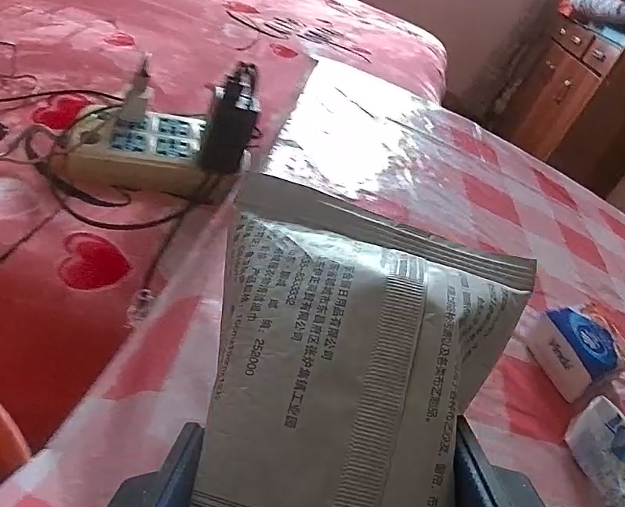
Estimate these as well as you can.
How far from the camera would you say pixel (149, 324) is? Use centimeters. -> 22.9 centimeters.
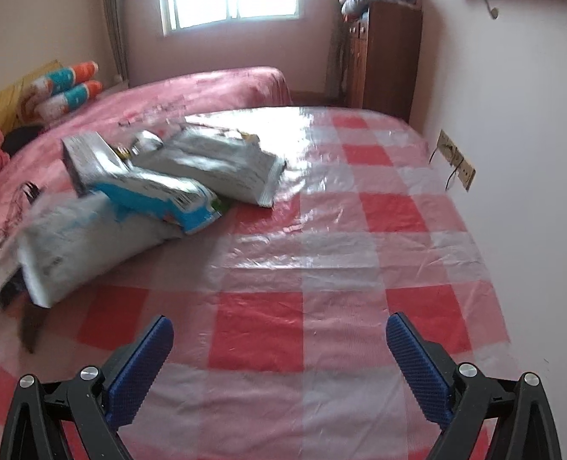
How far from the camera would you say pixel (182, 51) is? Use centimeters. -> 211.6 centimeters.
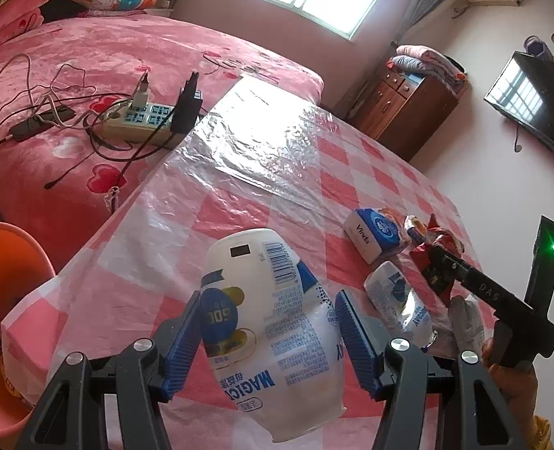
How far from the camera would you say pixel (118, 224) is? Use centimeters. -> 14.7 centimeters.
